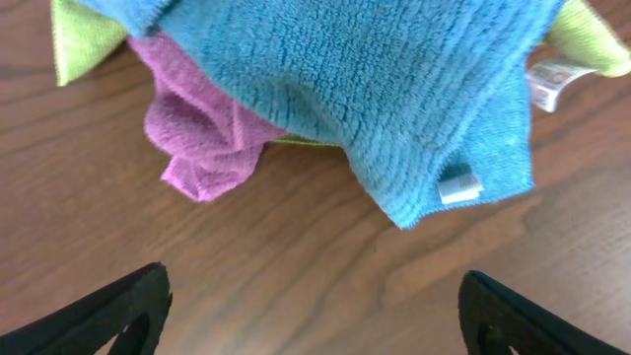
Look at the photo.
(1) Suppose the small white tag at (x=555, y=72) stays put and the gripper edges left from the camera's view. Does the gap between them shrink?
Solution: No
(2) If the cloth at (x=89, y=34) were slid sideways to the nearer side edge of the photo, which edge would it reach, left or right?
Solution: Left
